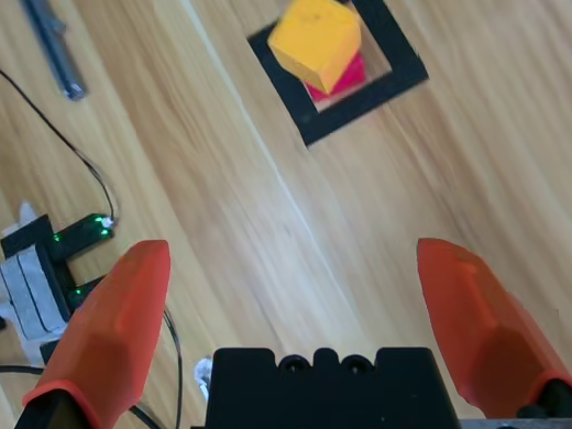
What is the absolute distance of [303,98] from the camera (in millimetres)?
336

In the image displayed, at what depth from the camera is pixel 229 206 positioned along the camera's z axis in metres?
0.343

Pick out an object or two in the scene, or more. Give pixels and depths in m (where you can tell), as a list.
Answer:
- red cube (343, 77)
- yellow cube (316, 34): 0.255 m
- tape square (387, 40): 0.325 m

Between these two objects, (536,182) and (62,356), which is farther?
(536,182)

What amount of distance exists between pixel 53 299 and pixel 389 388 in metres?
0.348

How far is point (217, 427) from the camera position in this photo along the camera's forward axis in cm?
6.7

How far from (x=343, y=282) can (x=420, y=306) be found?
0.058m

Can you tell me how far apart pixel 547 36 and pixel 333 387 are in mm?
325

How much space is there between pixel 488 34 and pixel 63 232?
367mm

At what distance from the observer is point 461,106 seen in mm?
313

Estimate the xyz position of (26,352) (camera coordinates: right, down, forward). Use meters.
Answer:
(-0.231, 0.123, 0.371)

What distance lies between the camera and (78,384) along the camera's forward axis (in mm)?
83

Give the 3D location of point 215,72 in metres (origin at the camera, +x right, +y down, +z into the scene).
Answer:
(-0.057, -0.115, 0.351)

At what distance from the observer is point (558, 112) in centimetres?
30.0

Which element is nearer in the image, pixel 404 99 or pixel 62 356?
pixel 62 356

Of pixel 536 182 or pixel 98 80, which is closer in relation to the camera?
pixel 536 182

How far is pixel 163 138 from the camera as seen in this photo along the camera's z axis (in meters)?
0.357

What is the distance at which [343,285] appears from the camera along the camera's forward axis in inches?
12.71
